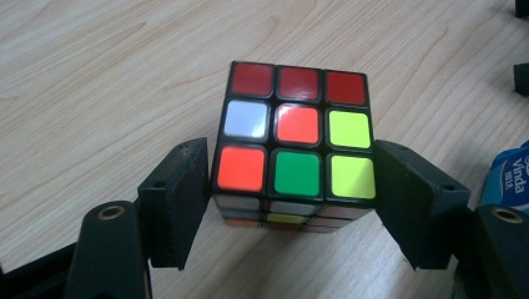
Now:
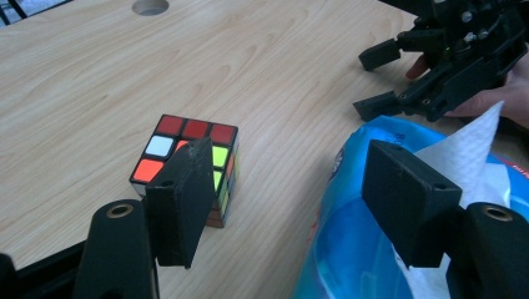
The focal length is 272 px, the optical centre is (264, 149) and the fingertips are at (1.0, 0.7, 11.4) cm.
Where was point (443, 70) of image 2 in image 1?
out of view
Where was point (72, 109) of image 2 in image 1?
[99, 38]
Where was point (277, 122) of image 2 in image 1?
[390, 85]
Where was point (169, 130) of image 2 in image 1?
[252, 88]
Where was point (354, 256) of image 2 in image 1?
out of view
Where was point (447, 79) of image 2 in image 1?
out of view
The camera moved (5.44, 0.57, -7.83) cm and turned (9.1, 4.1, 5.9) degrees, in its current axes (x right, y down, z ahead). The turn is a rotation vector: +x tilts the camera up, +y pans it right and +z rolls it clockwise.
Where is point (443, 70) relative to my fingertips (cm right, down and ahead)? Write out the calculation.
Match in image 1: out of view, so can't triangulate
Estimated depth ≈ 22.3 cm
Right of the camera ≈ 14.8 cm
Down from the camera ≈ -6.6 cm
Offset = (right, down, depth) - fingertips = (14.8, -6.6, 22.3) - (1.0, 0.7, 11.4) = (13.8, -7.3, 10.9) cm
If I closed now, would that point be between the fingertips? no
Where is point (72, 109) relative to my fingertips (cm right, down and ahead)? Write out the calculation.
Match in image 1: (99, 38)
Lens distortion: small
With the camera's turn undone = (99, 38) rotated by (-9.1, -4.1, -5.9) degrees = (71, 100)
Parallax in y = 100 - 109 = -9 px, too small to triangulate
Estimated depth ≈ 26.3 cm
Right of the camera ≈ -18.8 cm
Down from the camera ≈ -4.0 cm
Offset = (right, down, depth) - fingertips = (-18.8, -4.0, 26.3) - (1.0, 0.7, 11.4) = (-19.8, -4.7, 14.9) cm
If I closed now, would that point be between the fingertips? no
